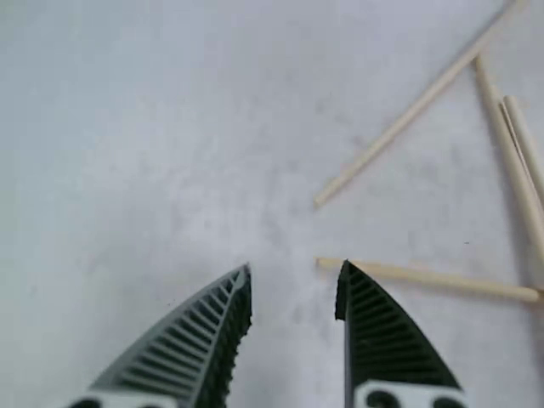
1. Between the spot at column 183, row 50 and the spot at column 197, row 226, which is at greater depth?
the spot at column 183, row 50
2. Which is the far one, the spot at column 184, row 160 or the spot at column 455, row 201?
the spot at column 184, row 160
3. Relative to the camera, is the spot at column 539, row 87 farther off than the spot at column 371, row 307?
yes
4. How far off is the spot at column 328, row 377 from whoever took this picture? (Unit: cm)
around 15.3 centimeters
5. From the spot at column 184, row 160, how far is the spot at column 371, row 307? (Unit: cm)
around 12.3 centimeters
